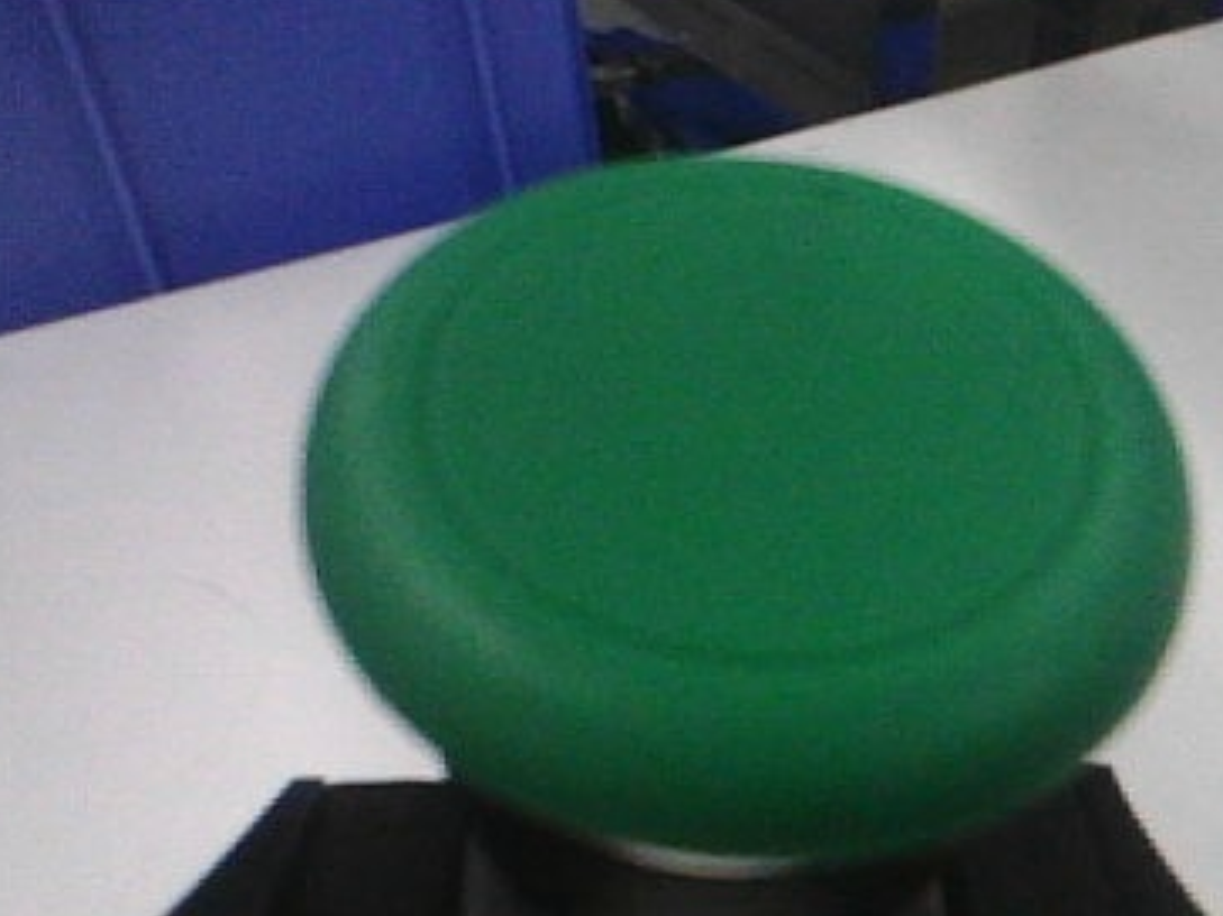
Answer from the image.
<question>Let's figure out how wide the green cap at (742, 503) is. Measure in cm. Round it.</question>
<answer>4 cm.</answer>
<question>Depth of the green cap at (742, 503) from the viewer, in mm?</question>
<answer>75 mm.</answer>
